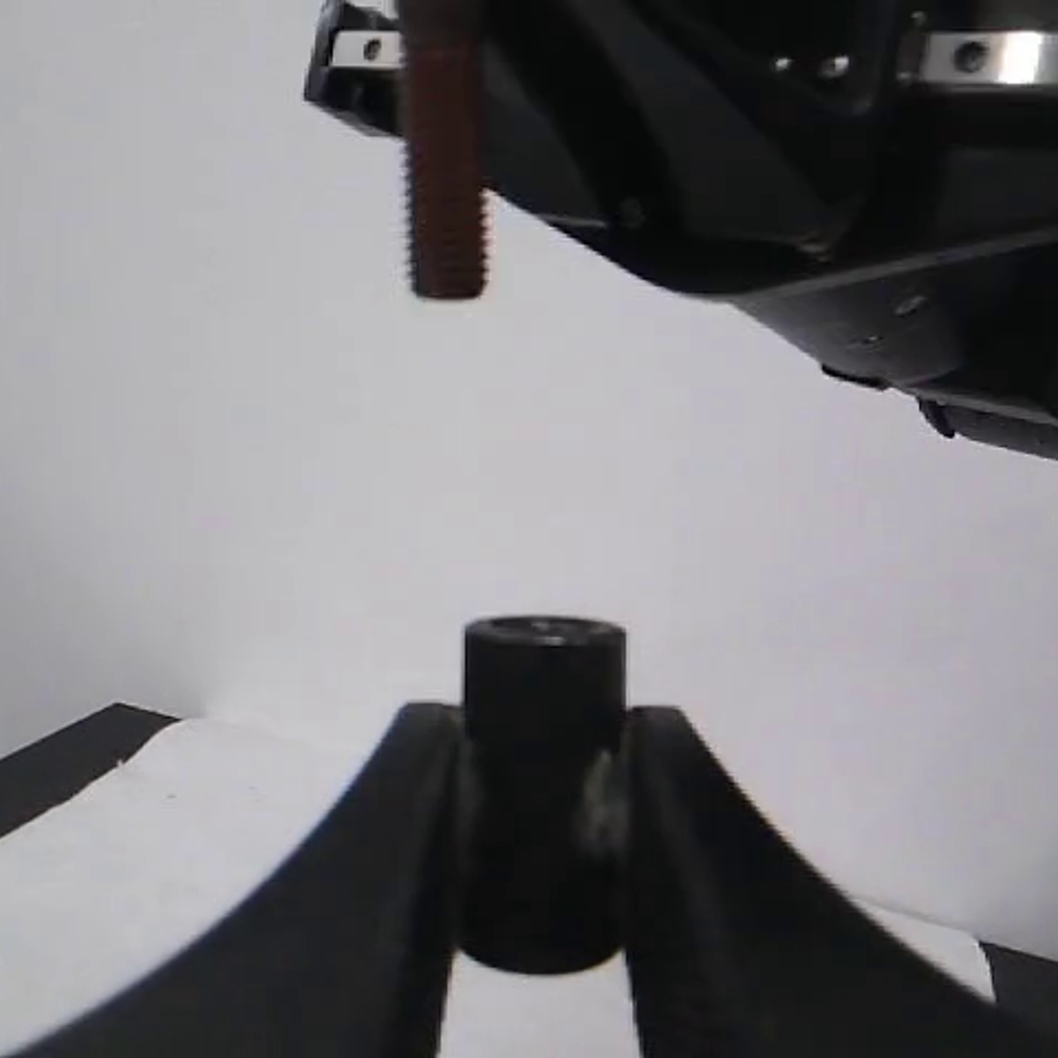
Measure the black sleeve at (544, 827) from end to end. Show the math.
Physical span: about 3.3 cm
Edges: (544, 616), (544, 973)
Span in the image = 973 - 616 = 357 px
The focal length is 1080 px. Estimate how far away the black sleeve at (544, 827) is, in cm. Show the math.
Distance = focal length * physical span / span in the image = 1080 * 3.3 / 357 = 10.0 cm
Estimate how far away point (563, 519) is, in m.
0.735
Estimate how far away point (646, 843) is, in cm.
9.6
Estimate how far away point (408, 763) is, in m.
0.100
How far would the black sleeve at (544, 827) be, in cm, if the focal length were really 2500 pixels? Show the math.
Distance = focal length * physical span / span in the image = 2500 * 3.3 / 357 = 23.1 cm
